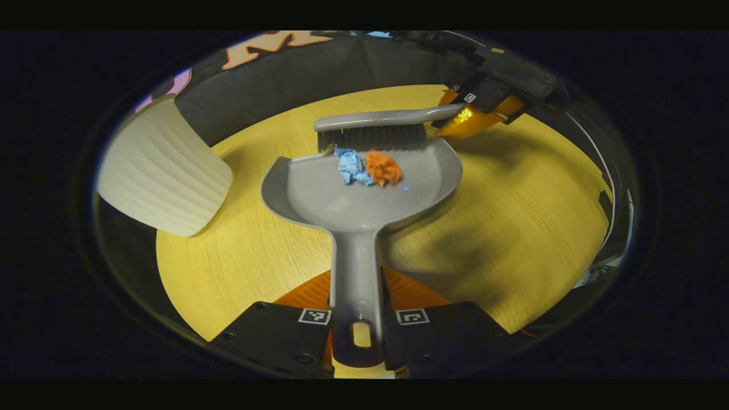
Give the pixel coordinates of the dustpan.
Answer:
(358, 196)

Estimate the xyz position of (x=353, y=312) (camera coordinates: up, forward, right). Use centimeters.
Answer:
(-7.5, 9.5, -0.7)

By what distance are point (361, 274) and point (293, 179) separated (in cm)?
16.9

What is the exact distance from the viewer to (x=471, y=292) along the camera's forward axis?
12.3 centimetres

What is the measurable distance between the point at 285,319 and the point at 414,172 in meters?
0.205

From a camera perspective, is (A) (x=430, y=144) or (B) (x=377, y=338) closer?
(B) (x=377, y=338)

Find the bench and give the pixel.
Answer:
[513,228]

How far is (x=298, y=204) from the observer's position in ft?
0.654

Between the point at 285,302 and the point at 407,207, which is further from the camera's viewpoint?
the point at 407,207

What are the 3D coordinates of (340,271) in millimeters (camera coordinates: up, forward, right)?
(-49, 114, -16)

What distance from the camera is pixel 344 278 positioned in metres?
0.111

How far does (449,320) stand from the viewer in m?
0.058

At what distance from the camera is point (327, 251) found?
16.5cm

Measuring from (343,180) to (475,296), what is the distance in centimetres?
20.3

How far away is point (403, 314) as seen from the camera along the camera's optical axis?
0.220 ft

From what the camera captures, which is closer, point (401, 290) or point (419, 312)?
point (419, 312)

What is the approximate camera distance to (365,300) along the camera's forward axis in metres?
0.100

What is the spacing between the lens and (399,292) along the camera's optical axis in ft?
0.311

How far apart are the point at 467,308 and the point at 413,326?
31 mm
